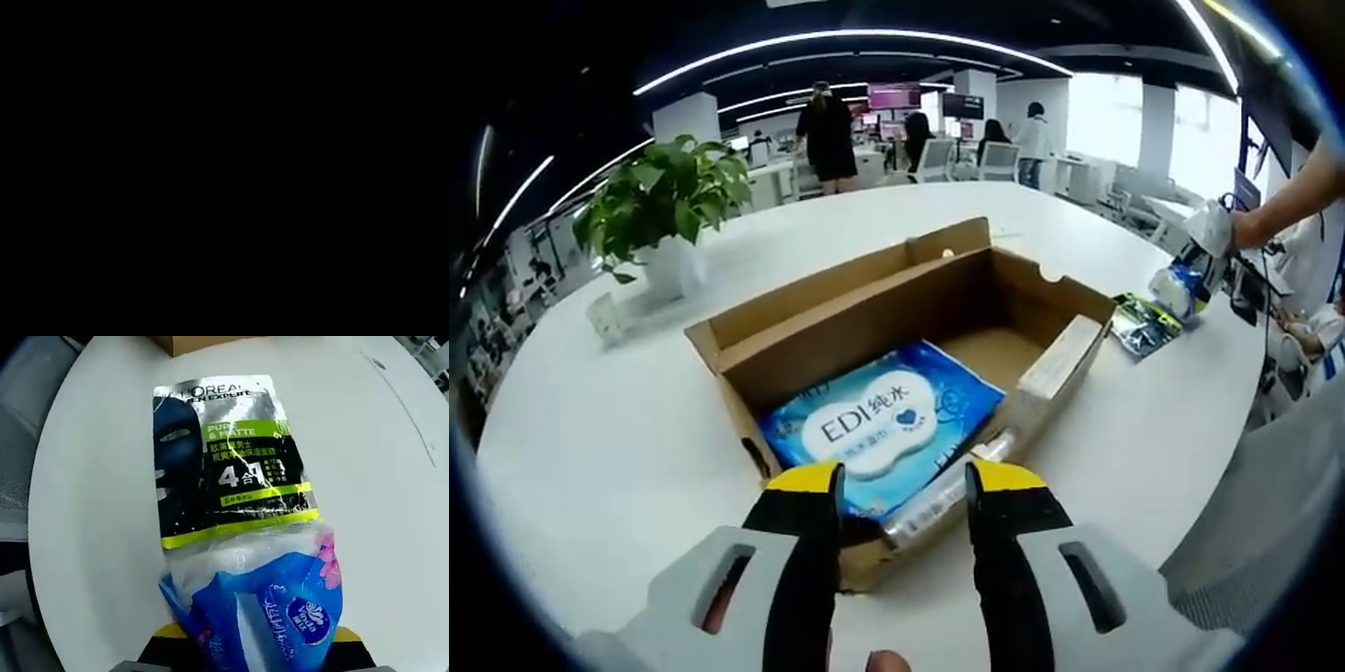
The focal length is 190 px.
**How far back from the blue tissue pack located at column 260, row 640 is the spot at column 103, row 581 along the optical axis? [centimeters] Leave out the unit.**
7.5

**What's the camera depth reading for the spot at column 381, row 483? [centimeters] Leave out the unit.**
15.7

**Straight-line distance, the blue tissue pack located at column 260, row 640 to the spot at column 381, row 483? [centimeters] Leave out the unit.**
19.8

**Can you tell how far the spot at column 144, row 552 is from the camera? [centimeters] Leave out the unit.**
13.4

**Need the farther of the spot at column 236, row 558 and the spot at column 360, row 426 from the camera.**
spot at column 360, row 426

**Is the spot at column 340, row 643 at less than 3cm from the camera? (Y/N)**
N.

